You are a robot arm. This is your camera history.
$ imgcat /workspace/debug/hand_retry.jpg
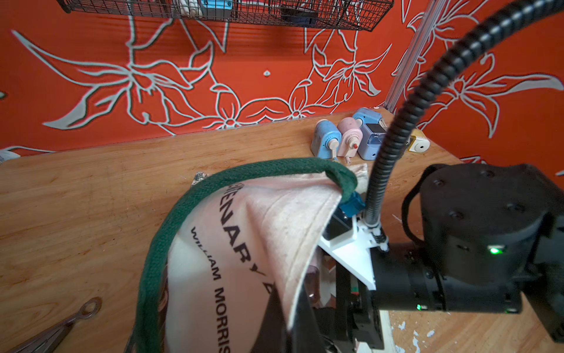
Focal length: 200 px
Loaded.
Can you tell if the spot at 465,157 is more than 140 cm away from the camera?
no
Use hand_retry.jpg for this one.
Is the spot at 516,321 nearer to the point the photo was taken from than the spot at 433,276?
no
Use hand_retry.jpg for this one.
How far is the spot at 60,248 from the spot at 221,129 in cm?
38.5 cm
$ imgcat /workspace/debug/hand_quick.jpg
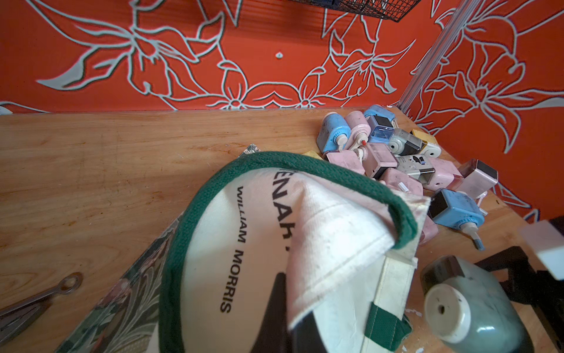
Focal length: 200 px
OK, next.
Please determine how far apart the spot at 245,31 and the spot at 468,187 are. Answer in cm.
63.7 cm
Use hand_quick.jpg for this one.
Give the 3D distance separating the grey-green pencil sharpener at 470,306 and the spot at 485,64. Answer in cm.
73.6 cm
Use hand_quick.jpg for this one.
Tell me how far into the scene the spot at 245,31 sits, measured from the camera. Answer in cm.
46.4 cm
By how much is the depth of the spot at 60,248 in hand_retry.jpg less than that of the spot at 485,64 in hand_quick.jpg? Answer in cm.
29.0 cm
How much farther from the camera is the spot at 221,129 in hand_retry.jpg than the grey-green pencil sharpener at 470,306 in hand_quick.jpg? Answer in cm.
39.5 cm
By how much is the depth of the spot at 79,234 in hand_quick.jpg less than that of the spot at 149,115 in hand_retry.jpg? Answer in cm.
21.7 cm
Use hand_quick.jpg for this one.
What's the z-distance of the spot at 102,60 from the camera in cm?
40.4 cm
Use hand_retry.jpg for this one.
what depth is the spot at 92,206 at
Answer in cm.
35.9 cm
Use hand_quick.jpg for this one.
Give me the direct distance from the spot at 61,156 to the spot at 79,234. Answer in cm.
17.2 cm
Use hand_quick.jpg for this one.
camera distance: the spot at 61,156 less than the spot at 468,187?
yes
